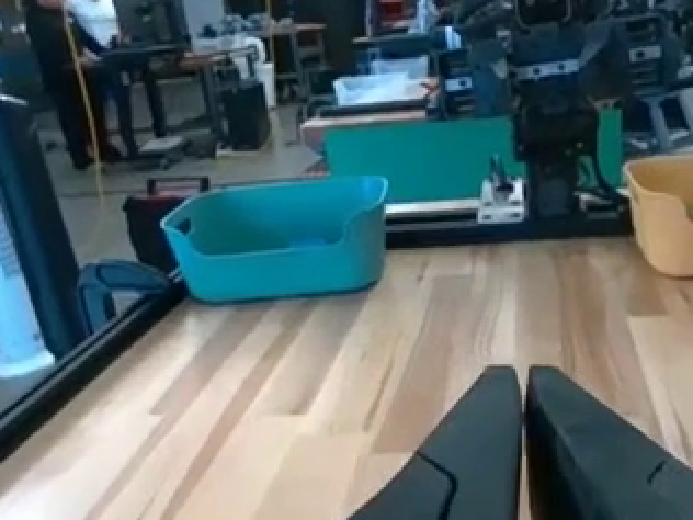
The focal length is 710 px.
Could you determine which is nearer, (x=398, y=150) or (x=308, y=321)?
(x=308, y=321)

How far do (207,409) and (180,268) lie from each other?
0.222m

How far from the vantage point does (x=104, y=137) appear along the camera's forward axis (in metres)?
4.744

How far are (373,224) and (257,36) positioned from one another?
418.1 cm

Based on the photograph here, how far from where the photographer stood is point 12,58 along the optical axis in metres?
4.620

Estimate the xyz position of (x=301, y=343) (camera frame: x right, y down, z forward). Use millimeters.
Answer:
(-34, 68, 588)

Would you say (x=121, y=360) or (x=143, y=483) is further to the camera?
(x=121, y=360)

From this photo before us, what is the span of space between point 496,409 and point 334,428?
0.383 m

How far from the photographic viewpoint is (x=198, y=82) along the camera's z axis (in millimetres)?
4846

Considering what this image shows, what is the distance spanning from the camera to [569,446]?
0.247ft

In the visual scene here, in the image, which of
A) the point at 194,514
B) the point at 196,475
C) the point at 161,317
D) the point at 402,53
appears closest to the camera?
the point at 194,514

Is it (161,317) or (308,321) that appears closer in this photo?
(308,321)

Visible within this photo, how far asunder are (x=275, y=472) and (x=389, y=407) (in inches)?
3.47

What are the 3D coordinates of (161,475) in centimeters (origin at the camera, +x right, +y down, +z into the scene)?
(-10.8, 12.8, 44.0)

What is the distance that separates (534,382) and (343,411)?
15.24 inches

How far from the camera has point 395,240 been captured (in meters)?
0.779

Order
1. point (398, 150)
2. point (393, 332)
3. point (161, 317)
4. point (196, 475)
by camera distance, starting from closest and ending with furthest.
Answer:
point (196, 475), point (393, 332), point (161, 317), point (398, 150)

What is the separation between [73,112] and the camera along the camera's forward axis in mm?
4671

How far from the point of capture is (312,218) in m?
0.795

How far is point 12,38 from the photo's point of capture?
15.219 ft

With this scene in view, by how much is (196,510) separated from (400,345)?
208 mm

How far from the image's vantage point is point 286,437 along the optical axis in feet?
1.496

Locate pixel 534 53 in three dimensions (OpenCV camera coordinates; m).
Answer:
(0.152, -0.166, 0.561)
